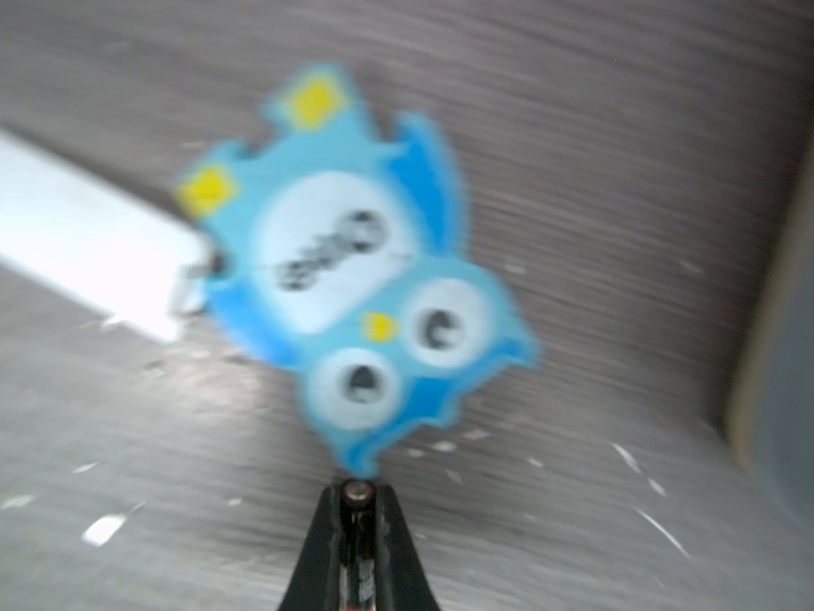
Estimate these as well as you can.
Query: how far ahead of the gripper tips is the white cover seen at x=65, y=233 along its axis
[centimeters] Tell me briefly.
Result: Approx. 1.8cm.
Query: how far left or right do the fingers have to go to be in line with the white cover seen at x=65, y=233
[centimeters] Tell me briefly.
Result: About 6.7cm left.
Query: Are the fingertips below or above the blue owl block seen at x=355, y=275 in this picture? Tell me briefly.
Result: The fingertips appear below the blue owl block seen at x=355, y=275 in the picture.
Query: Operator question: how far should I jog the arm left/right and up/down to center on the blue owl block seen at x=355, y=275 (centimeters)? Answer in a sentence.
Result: 0.1cm right and 6.2cm up should do it.
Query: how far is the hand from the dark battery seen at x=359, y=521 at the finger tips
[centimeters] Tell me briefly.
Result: Looks like 0.9cm.
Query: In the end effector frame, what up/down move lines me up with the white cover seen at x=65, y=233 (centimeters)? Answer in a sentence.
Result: That's 6.6cm up, gripper frame.
